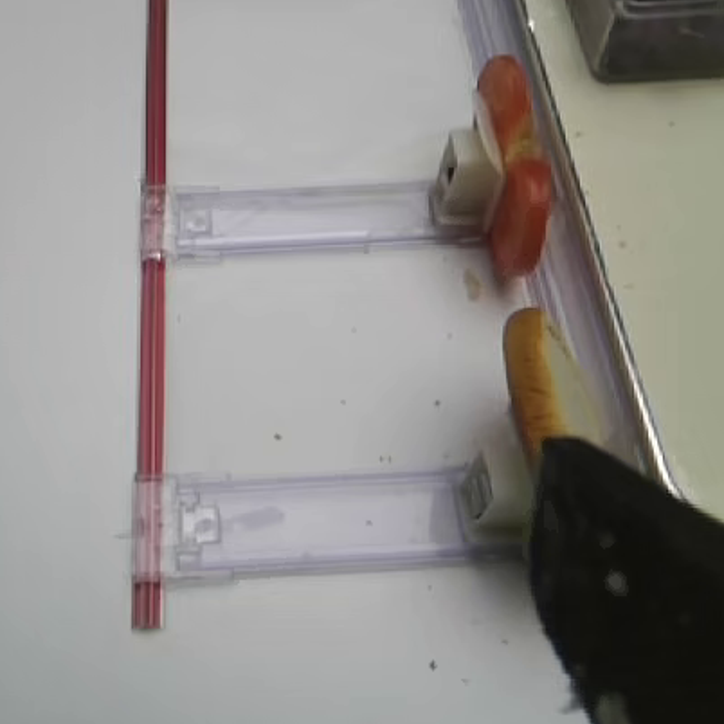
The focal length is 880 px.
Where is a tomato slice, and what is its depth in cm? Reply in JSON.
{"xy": [519, 222], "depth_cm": 33.7}
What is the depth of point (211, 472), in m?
0.34
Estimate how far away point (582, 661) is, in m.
0.11
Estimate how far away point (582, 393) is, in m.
0.29
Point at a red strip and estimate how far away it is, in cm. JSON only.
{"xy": [152, 359], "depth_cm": 36.8}
